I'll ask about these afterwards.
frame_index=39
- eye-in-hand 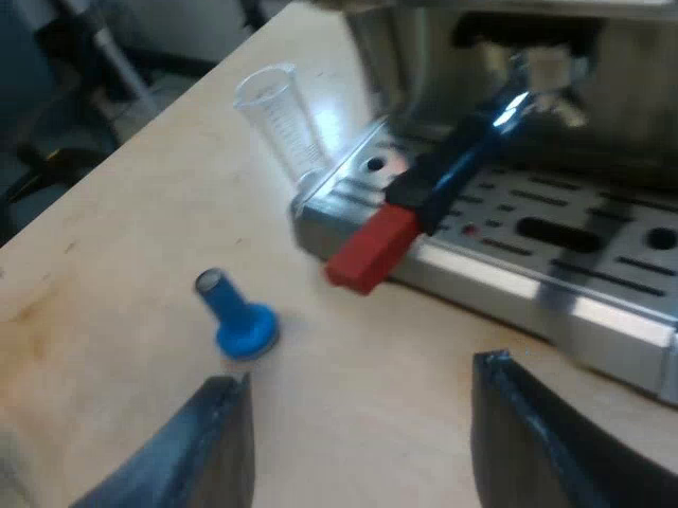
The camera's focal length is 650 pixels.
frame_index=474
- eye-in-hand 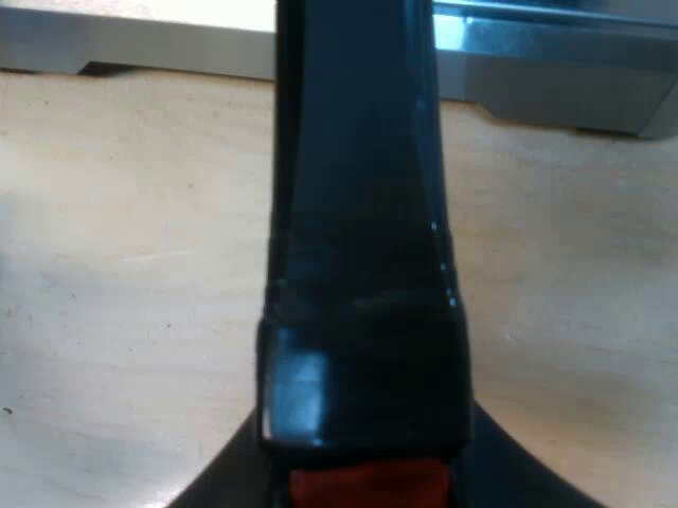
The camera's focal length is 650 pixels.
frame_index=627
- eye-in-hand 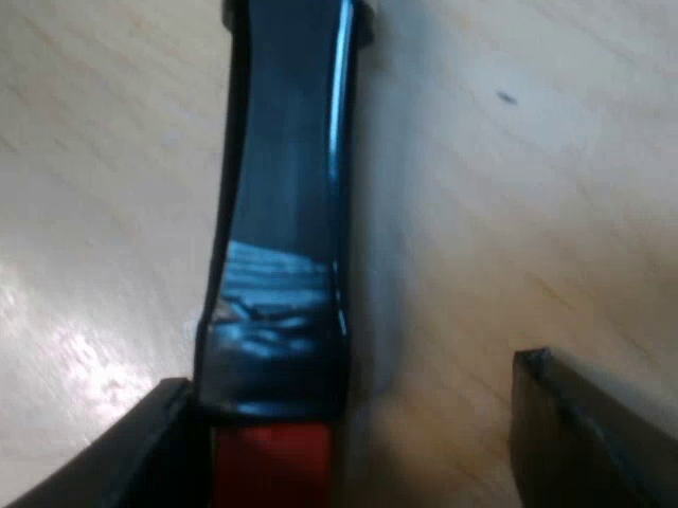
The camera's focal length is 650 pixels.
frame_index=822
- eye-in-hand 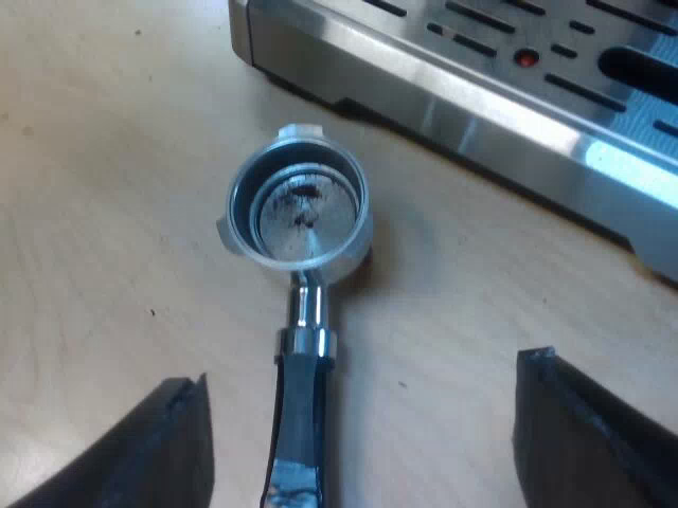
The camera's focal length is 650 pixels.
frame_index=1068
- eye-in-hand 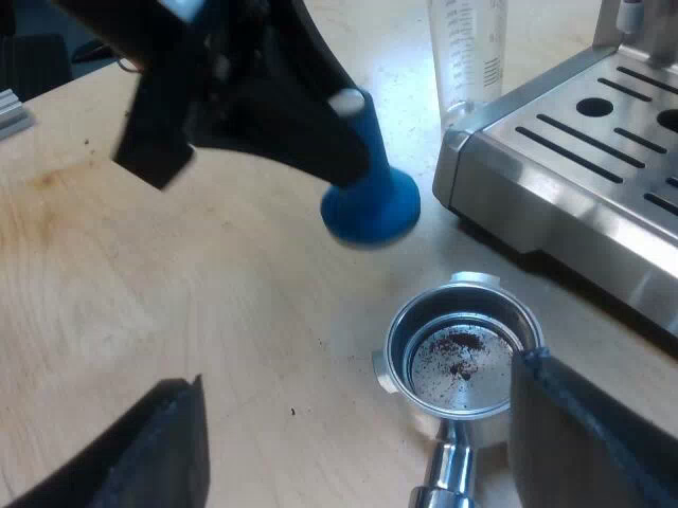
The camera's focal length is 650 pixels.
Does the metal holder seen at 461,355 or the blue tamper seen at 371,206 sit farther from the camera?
the blue tamper
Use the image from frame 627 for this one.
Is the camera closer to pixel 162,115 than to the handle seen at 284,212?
no
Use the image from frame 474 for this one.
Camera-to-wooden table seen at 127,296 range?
274 mm
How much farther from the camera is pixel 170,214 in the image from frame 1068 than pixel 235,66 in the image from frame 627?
331 mm
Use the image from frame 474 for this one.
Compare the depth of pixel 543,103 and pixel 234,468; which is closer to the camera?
pixel 234,468
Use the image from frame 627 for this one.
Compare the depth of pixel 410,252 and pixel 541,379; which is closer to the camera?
pixel 541,379
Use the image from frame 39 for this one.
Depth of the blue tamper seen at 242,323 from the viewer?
486 mm
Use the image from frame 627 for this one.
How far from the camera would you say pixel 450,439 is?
126 mm
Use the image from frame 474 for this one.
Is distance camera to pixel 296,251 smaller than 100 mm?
yes
